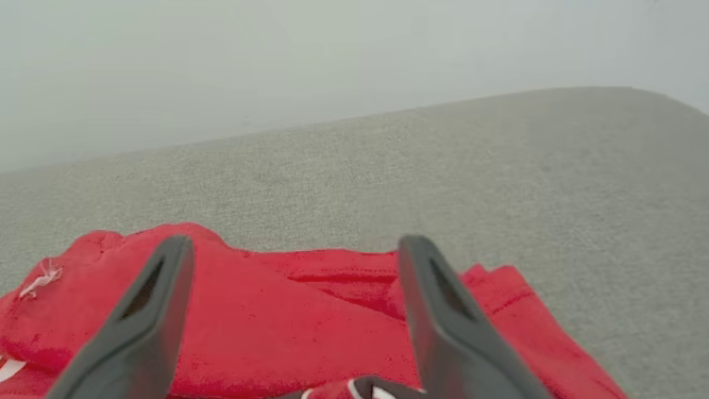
**Question:** Any idea how far the surface at column 296, row 84 is from the surface at column 12, row 198? Use a full sentence.
**Answer:** Between the surface at column 296, row 84 and the surface at column 12, row 198, the distance is 31.7 cm.

**Question:** Estimate the distance between the camera and the surface at column 162, row 185. Use a full sentence.
**Answer:** The z-distance from the camera to the surface at column 162, row 185 is 36.2 cm.

**Question:** Guess how far the surface at column 391, row 63 is from the lens. Use a full sentence.
**Answer:** The distance between the camera and the surface at column 391, row 63 comes out to 58.9 cm.

